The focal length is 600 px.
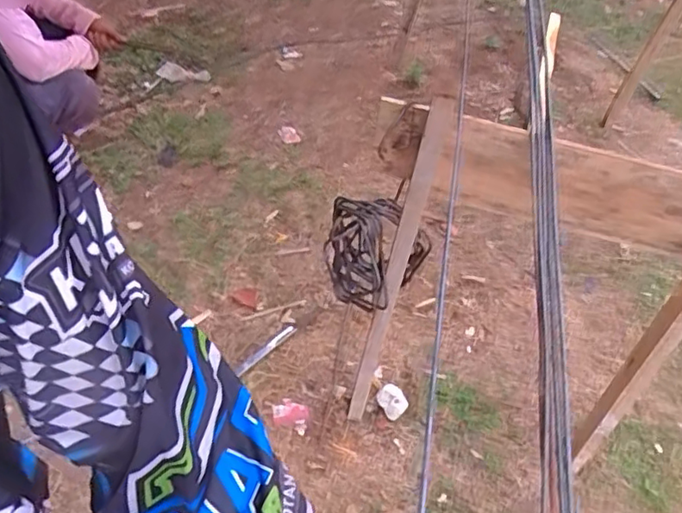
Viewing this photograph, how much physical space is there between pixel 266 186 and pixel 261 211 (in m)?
0.105

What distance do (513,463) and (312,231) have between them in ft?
2.885

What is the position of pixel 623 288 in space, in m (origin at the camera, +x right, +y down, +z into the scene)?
(0.910, 0.101, 1.866)

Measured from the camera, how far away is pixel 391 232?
115.9 cm

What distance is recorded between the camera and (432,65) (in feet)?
8.208

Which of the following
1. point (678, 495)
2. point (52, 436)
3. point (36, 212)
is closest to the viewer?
point (36, 212)

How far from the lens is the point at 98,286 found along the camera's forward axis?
10.48 inches

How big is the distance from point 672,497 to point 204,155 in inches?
65.80

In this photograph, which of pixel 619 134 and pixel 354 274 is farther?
pixel 619 134

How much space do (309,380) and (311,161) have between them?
2.695ft

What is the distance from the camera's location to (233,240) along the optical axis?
183.0cm

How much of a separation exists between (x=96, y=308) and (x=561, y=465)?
0.509m

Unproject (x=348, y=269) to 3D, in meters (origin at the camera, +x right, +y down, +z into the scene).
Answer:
(0.017, 0.026, 1.254)

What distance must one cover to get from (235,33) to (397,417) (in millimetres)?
1713

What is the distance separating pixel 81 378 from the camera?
0.888 feet

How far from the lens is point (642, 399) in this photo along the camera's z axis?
1.563 metres

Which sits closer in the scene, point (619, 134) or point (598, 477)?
point (598, 477)

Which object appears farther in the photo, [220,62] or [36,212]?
[220,62]

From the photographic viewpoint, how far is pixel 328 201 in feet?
6.232

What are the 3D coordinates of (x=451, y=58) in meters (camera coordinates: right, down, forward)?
(0.442, -0.792, 2.351)

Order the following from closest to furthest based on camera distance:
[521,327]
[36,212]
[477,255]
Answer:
1. [36,212]
2. [521,327]
3. [477,255]

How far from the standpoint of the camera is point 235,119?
6.907 feet

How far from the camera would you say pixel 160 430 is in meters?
0.288
